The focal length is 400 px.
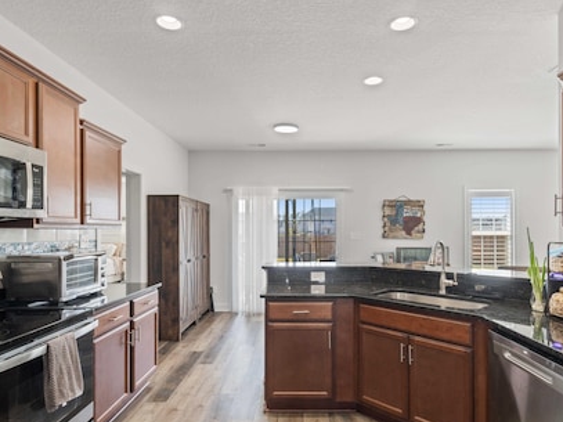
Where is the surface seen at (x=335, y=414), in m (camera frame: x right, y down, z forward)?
(0.39, 1.46, 2.82)

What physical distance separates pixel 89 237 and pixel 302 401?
2259 millimetres

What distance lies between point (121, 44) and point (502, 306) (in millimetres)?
3034

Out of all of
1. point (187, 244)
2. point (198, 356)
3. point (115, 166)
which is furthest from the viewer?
point (187, 244)

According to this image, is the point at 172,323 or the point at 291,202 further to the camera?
the point at 291,202

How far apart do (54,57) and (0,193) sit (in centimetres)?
144

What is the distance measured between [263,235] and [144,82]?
131 inches

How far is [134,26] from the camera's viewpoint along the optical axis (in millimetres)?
2605

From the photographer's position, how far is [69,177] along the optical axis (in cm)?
277

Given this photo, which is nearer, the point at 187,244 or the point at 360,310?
the point at 360,310

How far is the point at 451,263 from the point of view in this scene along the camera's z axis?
637 centimetres

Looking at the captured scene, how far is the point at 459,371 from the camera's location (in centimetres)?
219

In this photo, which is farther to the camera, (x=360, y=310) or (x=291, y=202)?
(x=291, y=202)

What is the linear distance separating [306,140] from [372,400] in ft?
12.5

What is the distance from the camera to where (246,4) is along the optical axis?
2324 millimetres

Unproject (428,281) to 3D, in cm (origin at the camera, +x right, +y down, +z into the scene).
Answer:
(115, 56, 310)

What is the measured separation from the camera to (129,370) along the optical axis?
9.33ft

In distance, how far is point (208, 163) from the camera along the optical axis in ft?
21.6

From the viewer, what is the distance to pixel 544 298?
216 cm

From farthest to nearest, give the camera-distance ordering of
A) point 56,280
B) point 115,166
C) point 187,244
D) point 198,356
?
point 187,244 → point 198,356 → point 115,166 → point 56,280

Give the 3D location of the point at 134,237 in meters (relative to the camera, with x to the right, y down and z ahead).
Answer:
(-1.68, 0.31, 4.73)

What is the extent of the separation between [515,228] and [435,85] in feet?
13.0

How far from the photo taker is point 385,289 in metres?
3.12
